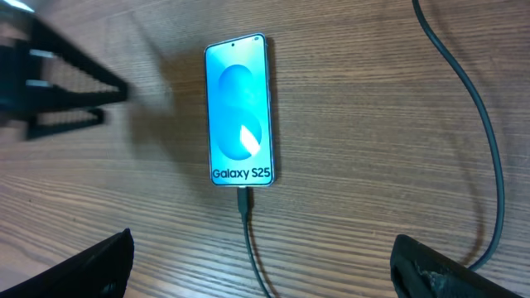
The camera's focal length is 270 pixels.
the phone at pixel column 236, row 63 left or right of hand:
left
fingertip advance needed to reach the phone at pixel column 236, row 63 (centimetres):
20.6
